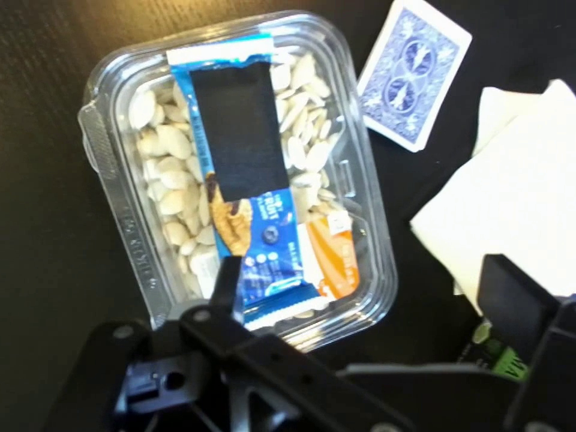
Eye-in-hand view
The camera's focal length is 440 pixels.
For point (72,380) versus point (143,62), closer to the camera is point (72,380).
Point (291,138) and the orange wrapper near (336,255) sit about 0.072 metres from each other.
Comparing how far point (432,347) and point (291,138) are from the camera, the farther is point (432,347).
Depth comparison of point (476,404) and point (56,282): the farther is point (56,282).
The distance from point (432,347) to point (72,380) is 0.333 metres.
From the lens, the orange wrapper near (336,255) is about 0.256 metres away.
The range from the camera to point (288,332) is 0.253 metres.
